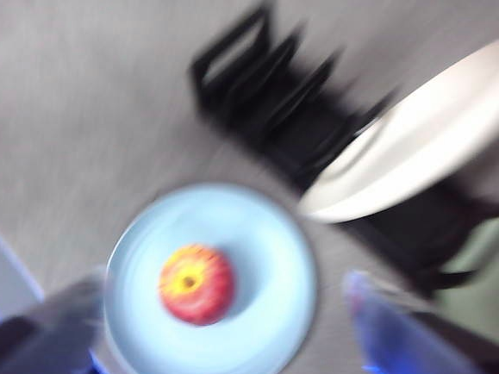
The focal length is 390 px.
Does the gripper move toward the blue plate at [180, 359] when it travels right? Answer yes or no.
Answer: no
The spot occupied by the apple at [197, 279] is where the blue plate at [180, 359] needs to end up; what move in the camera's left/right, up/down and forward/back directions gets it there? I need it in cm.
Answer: right: 1.9 cm, up: 8.1 cm, back: 3.6 cm
